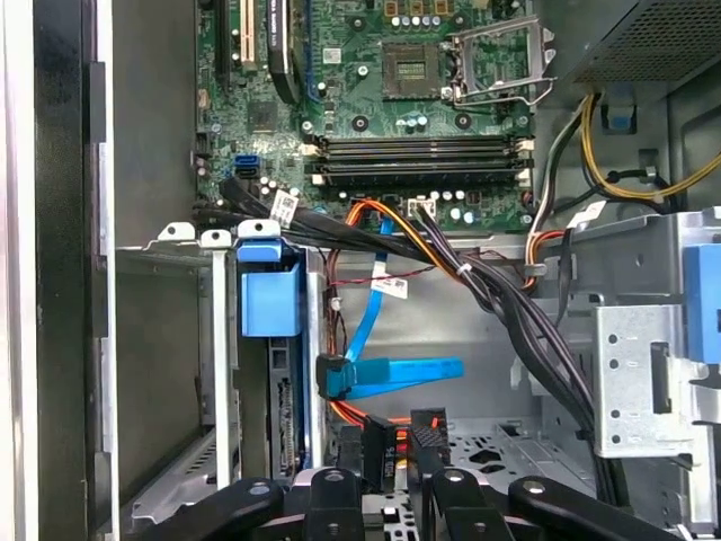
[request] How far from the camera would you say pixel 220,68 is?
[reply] approx. 32 centimeters
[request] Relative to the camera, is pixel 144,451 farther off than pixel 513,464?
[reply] no
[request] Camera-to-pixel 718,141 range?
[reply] approx. 30 centimeters
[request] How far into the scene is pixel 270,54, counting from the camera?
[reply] approx. 26 centimeters
